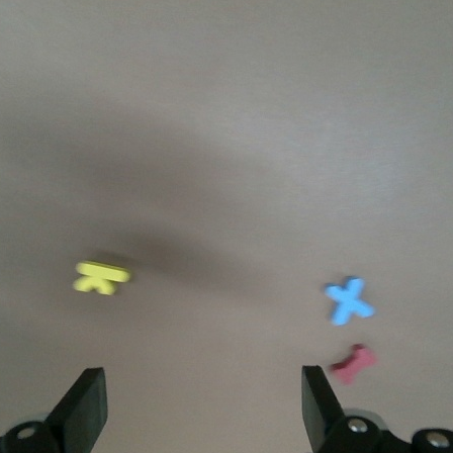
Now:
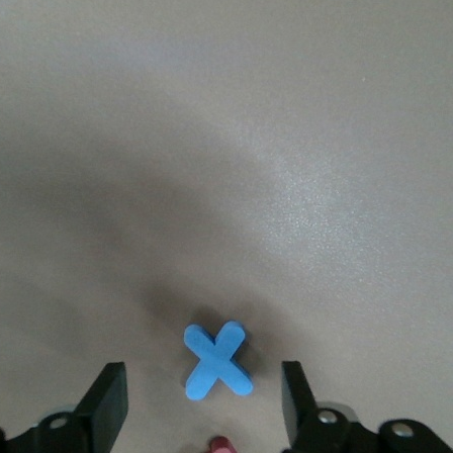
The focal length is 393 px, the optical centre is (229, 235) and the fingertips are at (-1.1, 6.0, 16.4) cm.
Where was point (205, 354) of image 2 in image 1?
[343, 298]
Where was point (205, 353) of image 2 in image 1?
[343, 298]
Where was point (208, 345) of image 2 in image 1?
[344, 293]
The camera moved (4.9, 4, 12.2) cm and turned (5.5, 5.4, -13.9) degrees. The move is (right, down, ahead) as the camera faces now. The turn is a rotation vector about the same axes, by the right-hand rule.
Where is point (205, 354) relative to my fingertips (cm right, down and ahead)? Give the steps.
In image 1: (343, 298)
Lens distortion: small
With the camera's turn undone = (343, 298) rotated by (-5.5, -5.4, 13.9) degrees = (283, 357)
Shift in x = 283 - 205 = 78 px
Pixels from centre = 283 - 229 = 54 px
Depth = (focal length * move right - pixels from centre * move ahead) / shift = (393 * 4.9 - 54 * 12.2) / 78 = (1925.7 - 658.8) / 78 = 1266.9 / 78 = 16.2 cm
Right of the camera = (x - centre x) * depth / focal length = (205 - 229) * 16.2 / 393 = -1.0 cm
Down from the camera = (y - centre y) * depth / focal length = (354 - 235) * 16.2 / 393 = 4.9 cm
From the fingertips = (right, down, depth) - fingertips = (-1.0, 4.9, 16.2) - (-1.1, 6.0, 16.4) = (0.1, -1.1, -0.2) cm
Between the fingers? maybe
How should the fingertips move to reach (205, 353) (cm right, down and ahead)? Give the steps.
In image 1: (343, 298)
Lens distortion: small
With the camera's turn undone = (343, 298) rotated by (-5.5, -5.4, 13.9) degrees = (283, 357)
Shift in x = 283 - 205 = 78 px
Pixels from centre = 283 - 229 = 54 px
Depth = (focal length * move right - pixels from centre * move ahead) / shift = (393 * 4.9 - 54 * 12.2) / 78 = (1925.7 - 658.8) / 78 = 1266.9 / 78 = 16.2 cm
Right of the camera = (x - centre x) * depth / focal length = (205 - 229) * 16.2 / 393 = -1.0 cm
Down from the camera = (y - centre y) * depth / focal length = (353 - 235) * 16.2 / 393 = 4.9 cm
From the fingertips = (right, down, depth) - fingertips = (-1.0, 4.9, 16.2) - (-1.1, 6.0, 16.4) = (0.1, -1.1, -0.2) cm
Between the fingers? maybe
